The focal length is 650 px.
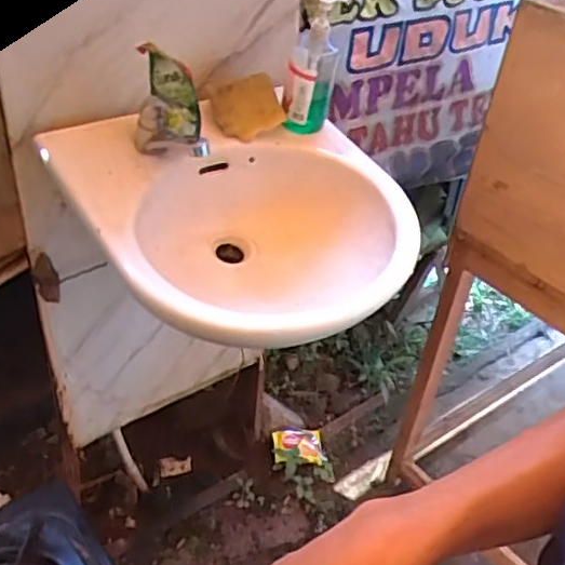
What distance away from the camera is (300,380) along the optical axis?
1895 millimetres

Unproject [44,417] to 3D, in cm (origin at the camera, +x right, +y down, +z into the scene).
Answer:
(-64.0, 36.4, 174.0)

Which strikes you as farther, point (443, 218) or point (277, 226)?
point (443, 218)

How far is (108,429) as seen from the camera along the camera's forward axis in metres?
1.324

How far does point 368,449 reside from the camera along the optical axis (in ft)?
5.750

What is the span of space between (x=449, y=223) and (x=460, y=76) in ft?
1.948

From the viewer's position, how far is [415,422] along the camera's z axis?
1.555 m

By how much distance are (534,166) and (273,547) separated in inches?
40.01

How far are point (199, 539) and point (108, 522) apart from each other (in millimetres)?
214

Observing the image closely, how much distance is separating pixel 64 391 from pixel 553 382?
4.852 feet

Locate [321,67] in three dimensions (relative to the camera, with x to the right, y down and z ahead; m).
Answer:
(0.055, -0.304, 0.917)

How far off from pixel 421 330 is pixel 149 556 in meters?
1.109

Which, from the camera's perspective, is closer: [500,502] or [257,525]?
[500,502]

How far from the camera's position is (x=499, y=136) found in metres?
1.061

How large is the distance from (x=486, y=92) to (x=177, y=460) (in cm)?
125.1

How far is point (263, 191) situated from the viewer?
964 mm

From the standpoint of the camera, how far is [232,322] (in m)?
0.713

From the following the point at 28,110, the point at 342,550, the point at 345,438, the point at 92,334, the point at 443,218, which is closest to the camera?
the point at 342,550

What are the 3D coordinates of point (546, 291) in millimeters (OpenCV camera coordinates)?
(442, 15, 1082)

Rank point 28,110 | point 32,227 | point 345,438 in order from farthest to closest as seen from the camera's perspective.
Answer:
1. point 345,438
2. point 32,227
3. point 28,110

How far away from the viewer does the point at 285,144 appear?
959mm

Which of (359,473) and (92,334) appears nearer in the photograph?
(92,334)

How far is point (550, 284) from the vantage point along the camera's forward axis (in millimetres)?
1070
